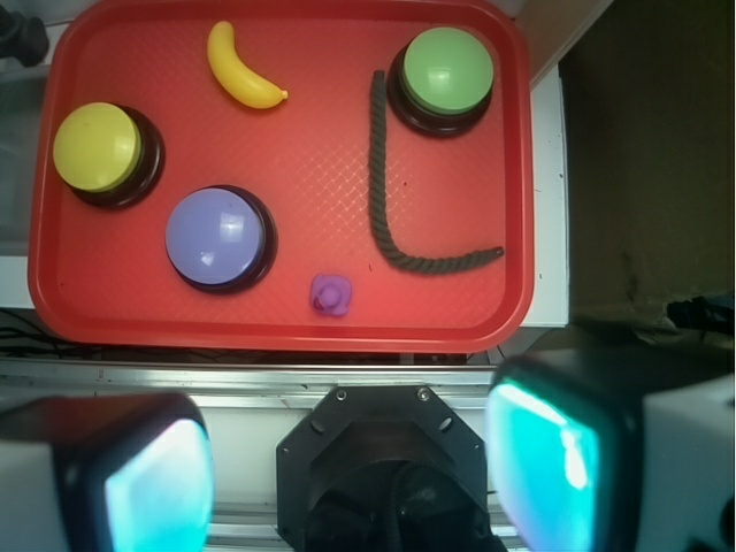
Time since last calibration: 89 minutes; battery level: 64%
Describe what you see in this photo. A red tray holds three round domed buttons in yellow, green and bluish purple, along with a toy banana, a small purple item and a long dark item bent near one end. Parts of a gripper with glowing blue-green surfaces show at the bottom of the view. Metal rails and a dark floor are visible around the tray.
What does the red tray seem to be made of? Plastic
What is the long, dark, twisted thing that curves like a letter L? A piece of rope
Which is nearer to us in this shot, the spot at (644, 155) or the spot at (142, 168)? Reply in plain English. The spot at (644, 155) is closer to the camera.
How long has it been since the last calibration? It has been 89 minutes since the last calibration.
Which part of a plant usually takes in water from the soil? The roots
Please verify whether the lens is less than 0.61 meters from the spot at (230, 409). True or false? true
